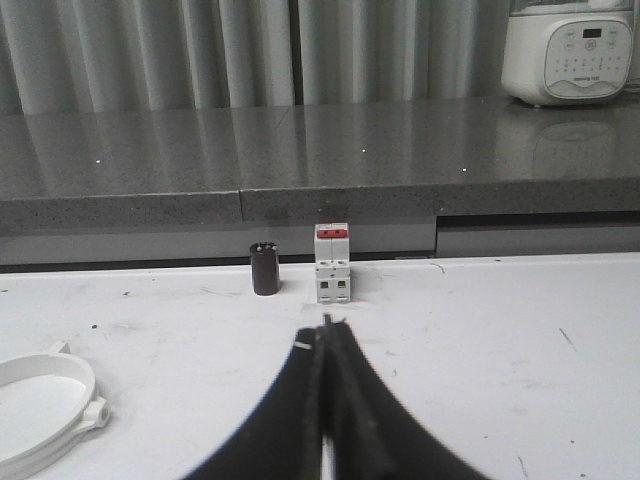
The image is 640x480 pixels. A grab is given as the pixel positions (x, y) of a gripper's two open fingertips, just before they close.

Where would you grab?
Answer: [[243, 275], [289, 270]]

